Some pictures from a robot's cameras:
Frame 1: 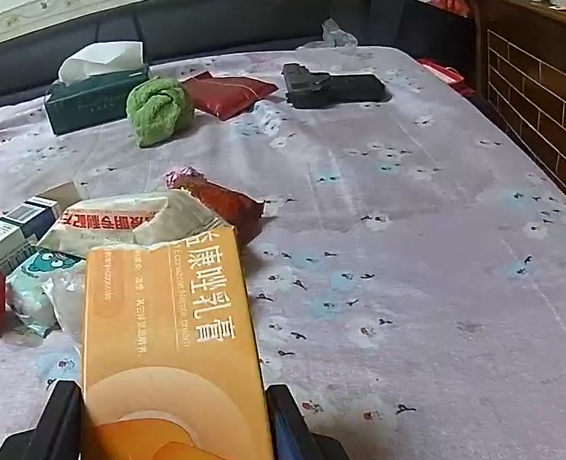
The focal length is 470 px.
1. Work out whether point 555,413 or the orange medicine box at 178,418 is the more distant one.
point 555,413
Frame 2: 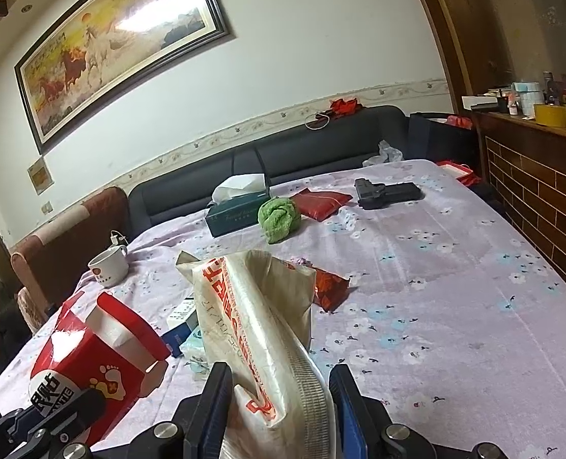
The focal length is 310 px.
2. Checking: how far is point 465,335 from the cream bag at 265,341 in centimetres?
about 20.2 cm
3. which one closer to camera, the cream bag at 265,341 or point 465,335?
the cream bag at 265,341
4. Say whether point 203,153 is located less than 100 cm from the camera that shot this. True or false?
false
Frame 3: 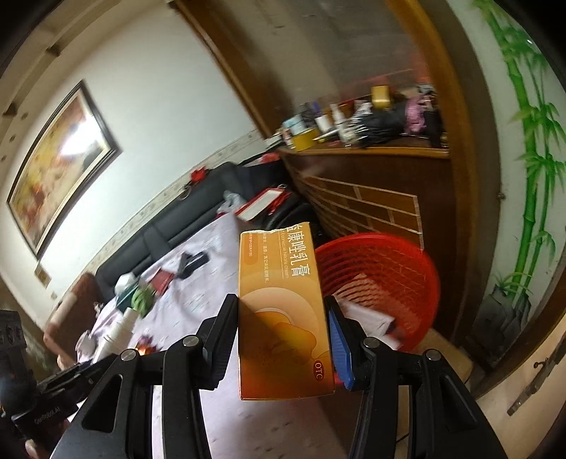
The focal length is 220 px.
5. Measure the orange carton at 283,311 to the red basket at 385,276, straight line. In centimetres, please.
about 24.1 cm
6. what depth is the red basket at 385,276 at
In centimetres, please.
about 28.8 cm
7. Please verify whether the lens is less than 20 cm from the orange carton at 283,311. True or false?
true
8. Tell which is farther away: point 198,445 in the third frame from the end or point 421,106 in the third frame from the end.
point 421,106 in the third frame from the end
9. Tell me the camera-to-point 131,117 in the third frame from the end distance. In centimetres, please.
about 47.9 cm
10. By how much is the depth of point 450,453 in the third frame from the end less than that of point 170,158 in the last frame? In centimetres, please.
140.5 cm
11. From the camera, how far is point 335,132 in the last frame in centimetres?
about 55.4 cm
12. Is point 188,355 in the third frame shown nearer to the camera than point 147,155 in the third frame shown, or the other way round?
point 188,355 in the third frame shown
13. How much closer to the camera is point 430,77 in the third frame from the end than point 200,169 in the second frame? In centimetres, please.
118.7 cm
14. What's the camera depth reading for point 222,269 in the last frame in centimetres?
about 49.6 cm
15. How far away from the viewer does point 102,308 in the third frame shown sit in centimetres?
about 148.7 cm
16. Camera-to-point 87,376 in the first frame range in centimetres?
about 10.3 cm
